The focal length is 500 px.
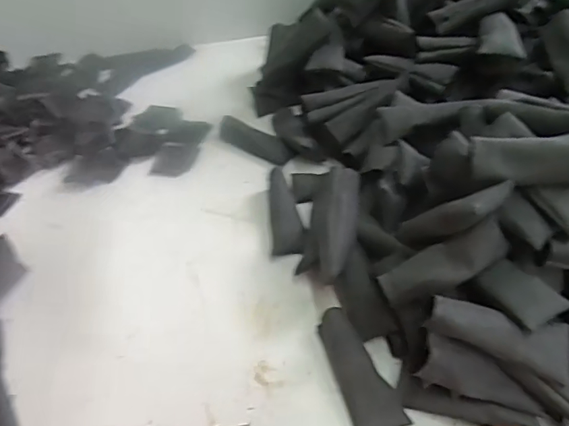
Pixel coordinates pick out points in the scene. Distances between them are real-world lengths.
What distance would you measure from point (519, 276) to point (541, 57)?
0.899ft

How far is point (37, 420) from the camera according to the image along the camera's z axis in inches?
15.94

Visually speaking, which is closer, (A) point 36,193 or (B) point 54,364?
(B) point 54,364

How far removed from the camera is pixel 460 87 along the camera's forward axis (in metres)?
0.586

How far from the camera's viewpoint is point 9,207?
1.894 ft

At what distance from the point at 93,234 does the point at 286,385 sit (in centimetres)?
27.1

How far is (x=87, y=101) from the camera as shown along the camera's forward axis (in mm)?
712

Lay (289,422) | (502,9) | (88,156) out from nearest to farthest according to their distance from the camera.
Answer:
1. (289,422)
2. (502,9)
3. (88,156)

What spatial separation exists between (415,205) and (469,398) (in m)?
0.176

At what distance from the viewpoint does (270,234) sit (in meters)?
0.532

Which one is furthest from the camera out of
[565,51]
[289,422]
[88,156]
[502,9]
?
[88,156]

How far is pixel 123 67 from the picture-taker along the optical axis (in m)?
0.787

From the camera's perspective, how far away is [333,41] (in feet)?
2.061

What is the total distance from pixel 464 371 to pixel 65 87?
0.659 metres

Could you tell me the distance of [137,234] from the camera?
538mm

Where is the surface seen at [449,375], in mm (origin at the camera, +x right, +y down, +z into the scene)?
(120, 118, 364)

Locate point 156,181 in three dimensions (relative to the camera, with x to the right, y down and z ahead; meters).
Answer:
(-0.154, -0.038, 0.602)

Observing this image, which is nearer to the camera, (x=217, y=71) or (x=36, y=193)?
(x=36, y=193)

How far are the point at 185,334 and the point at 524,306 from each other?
0.929 feet

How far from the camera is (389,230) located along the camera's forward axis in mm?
454

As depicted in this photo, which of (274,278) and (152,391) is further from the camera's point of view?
(274,278)

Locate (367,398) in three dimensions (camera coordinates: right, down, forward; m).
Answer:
(0.065, 0.146, 0.394)

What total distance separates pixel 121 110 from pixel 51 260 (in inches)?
10.59
